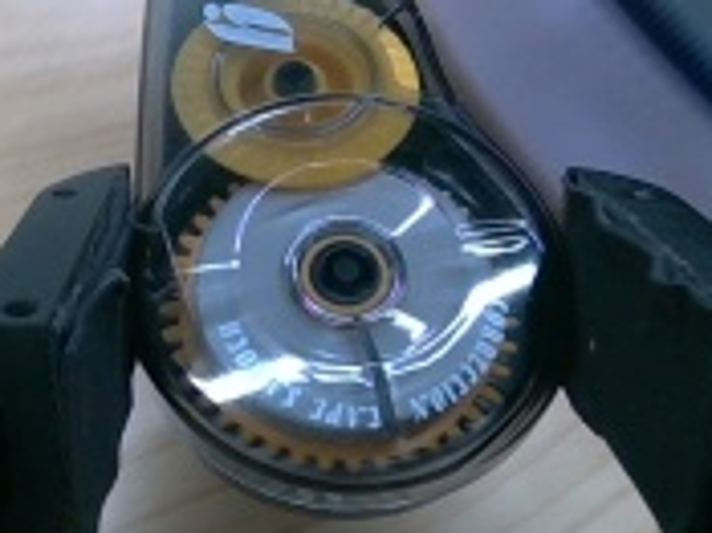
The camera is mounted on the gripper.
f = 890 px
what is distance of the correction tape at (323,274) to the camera about 96 mm
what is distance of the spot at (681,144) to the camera about 131 mm
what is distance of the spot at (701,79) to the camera about 126 mm
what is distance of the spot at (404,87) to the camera about 117 mm
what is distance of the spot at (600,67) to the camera about 137 mm
